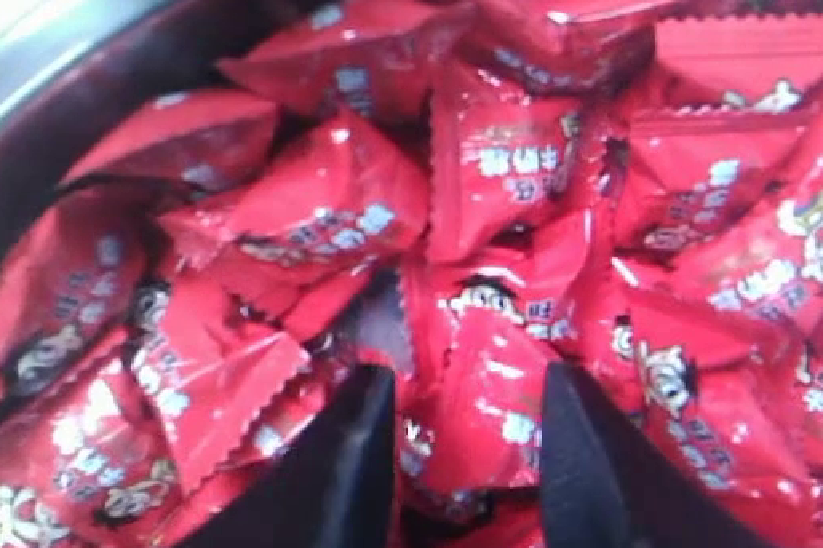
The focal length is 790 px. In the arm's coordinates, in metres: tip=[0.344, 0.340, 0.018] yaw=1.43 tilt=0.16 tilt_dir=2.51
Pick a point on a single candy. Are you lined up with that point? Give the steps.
Single candy: at (483, 420)
Spot straight below the gripper: (469, 403)
Error right in the image ≈ 0.002 m
Error up in the image ≈ -0.003 m
Image right, in the arm's axes = (cos(yaw), sin(yaw)) = (cos(1.43), sin(1.43)) = (0.140, 0.990)
Image up, in the arm's axes = (-sin(yaw), cos(yaw)) = (-0.990, 0.140)
Move = error right × image right + error up × image up = 0.002 × (0.140, 0.990) + (-0.003) × (-0.990, 0.140) = (0.003, 0.002) m
New position = tip + move = (0.344, 0.340) + (0.003, 0.002) = (0.347, 0.342) m
Distance to move = √(0.003² + 0.002²) = 0.004 m
Lined up (within 0.02 m)? 0.004 < 0.02, so yes
